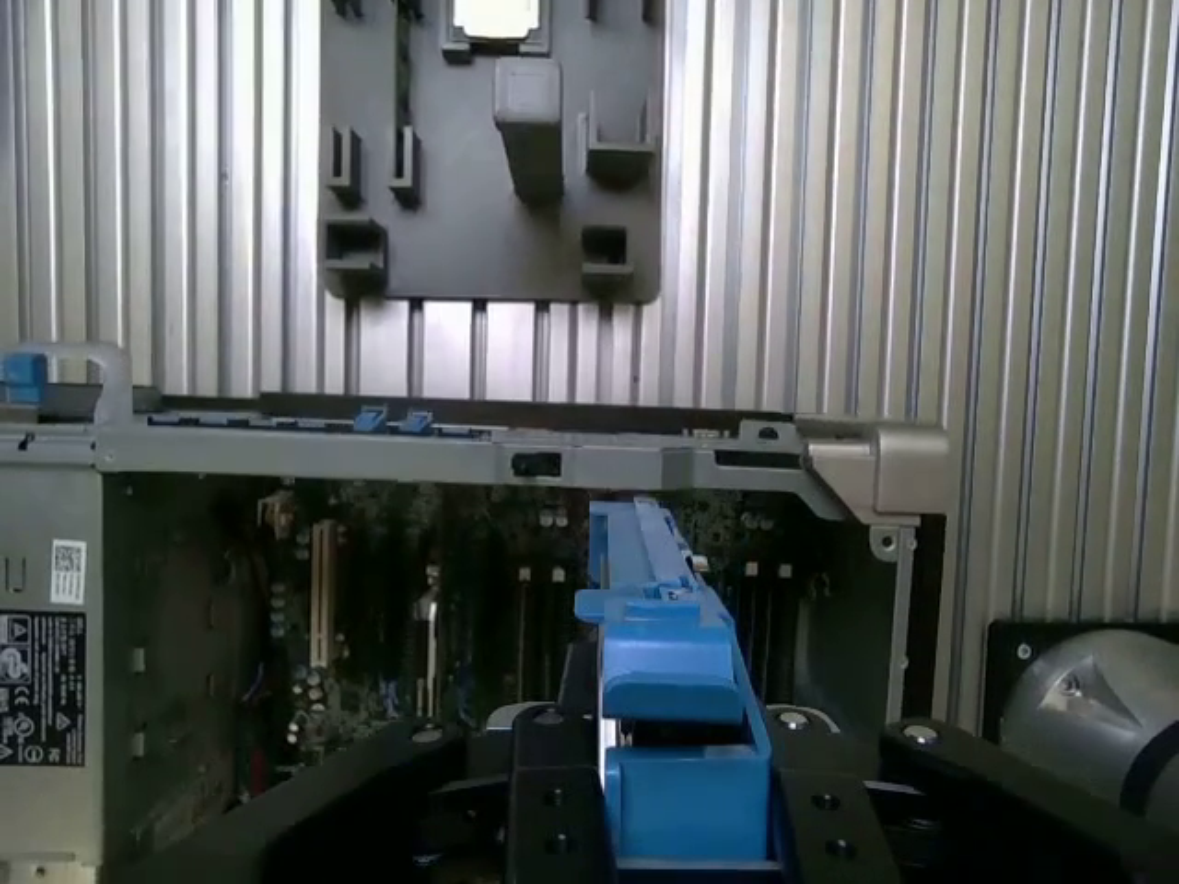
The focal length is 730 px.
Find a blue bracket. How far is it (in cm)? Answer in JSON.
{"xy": [682, 802], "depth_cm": 10.0}
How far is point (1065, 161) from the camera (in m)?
0.472
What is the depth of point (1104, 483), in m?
0.483
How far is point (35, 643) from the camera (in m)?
0.292
